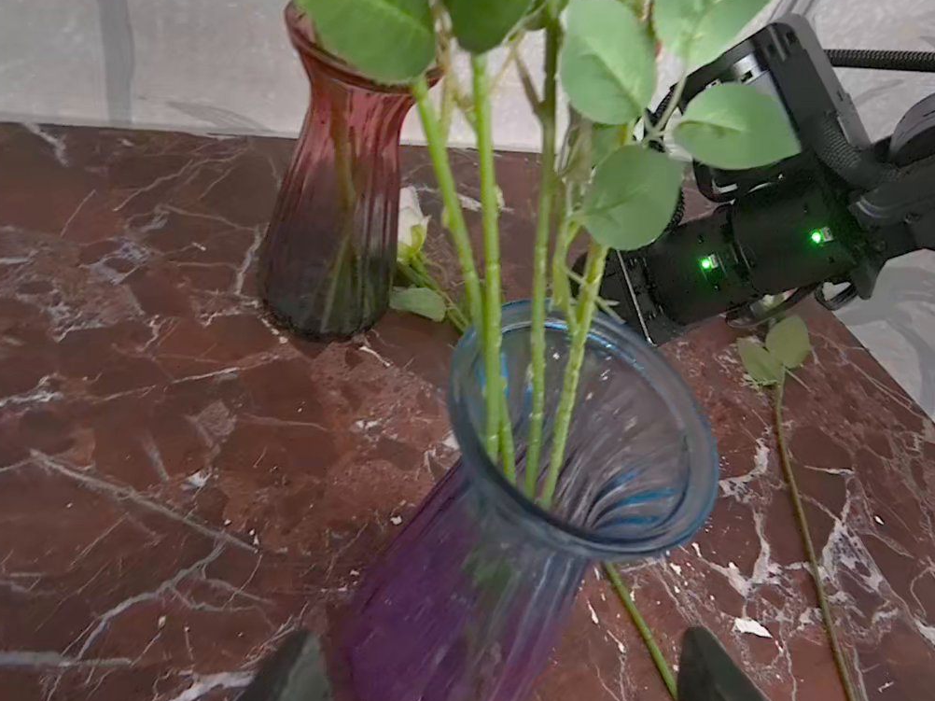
Rejecting the object shown lower in the frame, which of the reddish vase near [330, 237] or the purple vase near [467, 592] would be chosen?
A. the reddish vase B. the purple vase
Answer:
A
If a level laser beam moves upward across the image from its bottom, which of the purple vase near [467, 592] or the reddish vase near [330, 237] does it cross first?
A. the reddish vase B. the purple vase
Answer:
B
